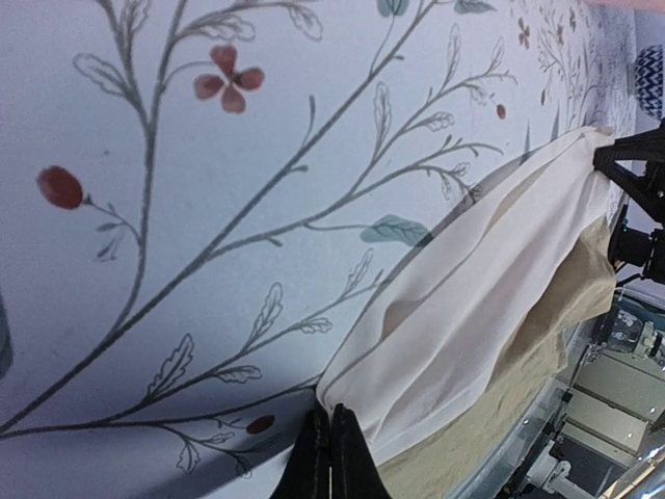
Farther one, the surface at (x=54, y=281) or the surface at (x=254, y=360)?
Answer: surface at (x=254, y=360)
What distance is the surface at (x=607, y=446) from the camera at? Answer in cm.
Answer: 336.2
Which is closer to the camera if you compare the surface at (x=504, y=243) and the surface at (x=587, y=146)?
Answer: surface at (x=504, y=243)
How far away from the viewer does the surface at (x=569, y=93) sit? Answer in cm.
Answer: 16.3
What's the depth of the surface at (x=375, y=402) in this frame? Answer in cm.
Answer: 10.6
